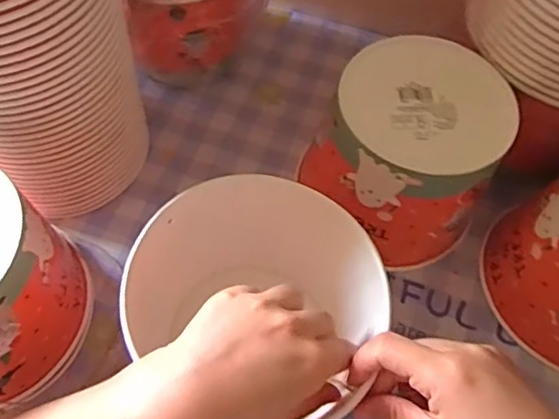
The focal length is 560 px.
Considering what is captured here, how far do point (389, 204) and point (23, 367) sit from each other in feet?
0.978

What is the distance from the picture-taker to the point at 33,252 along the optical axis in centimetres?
34.9

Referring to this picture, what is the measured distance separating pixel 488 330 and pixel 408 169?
177mm

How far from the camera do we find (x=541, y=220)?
440 mm

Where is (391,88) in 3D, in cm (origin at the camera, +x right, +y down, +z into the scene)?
(8.6, -9.5, 44.2)

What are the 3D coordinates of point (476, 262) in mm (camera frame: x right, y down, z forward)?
(172, 46, 521)

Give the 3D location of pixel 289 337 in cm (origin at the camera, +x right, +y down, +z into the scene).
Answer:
(0.5, 6.7, 30.2)

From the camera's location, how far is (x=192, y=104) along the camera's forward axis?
0.570m

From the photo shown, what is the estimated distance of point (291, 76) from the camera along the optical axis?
60.1 cm

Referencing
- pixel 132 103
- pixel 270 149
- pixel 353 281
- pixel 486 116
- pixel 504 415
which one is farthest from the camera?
pixel 270 149

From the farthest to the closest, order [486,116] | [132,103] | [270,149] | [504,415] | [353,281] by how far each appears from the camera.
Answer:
[270,149], [132,103], [486,116], [353,281], [504,415]

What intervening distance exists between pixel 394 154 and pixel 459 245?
0.159m

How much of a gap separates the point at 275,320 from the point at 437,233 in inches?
8.43

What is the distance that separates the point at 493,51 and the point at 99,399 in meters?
0.374

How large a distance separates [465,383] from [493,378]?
0.58 inches

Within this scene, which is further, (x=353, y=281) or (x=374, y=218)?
(x=374, y=218)

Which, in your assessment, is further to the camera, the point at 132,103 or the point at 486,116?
the point at 132,103

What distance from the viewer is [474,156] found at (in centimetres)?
41.2

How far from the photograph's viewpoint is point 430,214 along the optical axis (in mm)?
441

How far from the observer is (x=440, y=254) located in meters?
0.514

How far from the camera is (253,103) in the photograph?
0.579m

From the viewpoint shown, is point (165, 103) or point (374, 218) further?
point (165, 103)

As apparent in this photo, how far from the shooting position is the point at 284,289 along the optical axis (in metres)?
0.335
